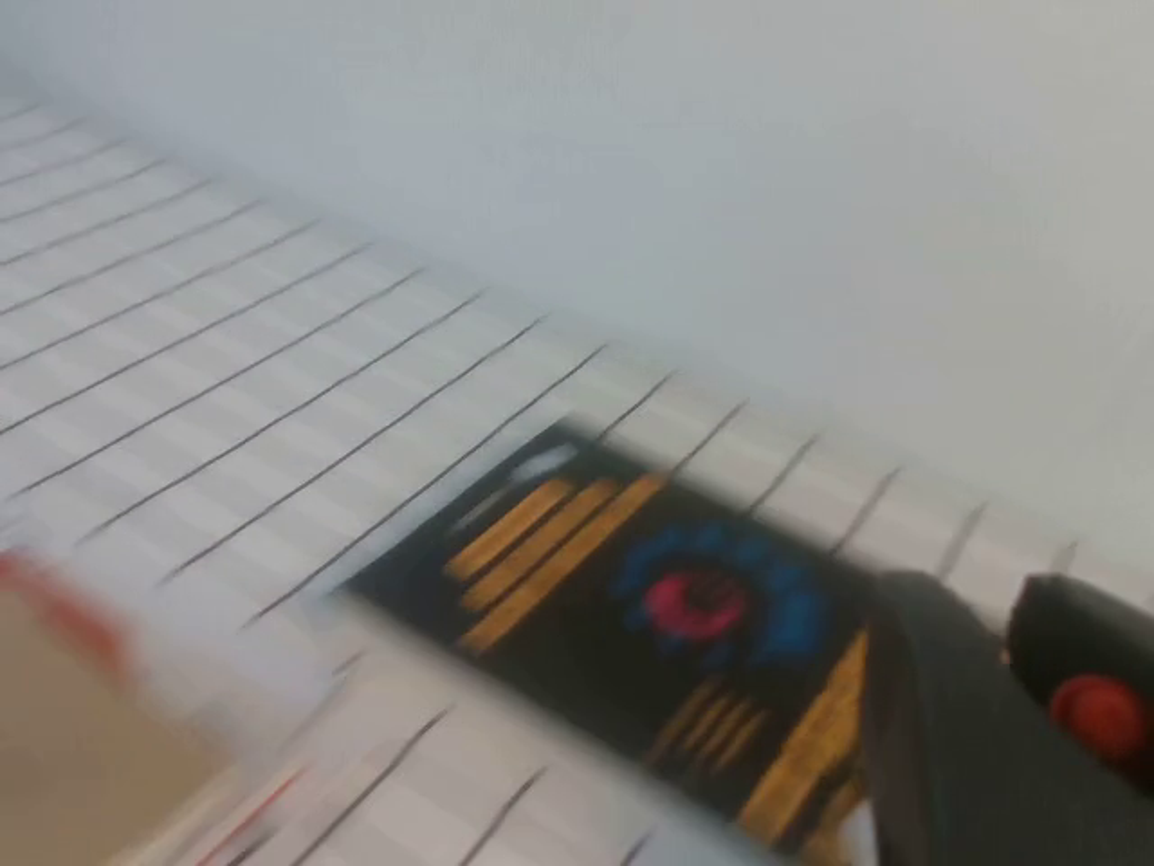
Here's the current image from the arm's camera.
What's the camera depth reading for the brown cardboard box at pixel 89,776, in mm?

379 millimetres.

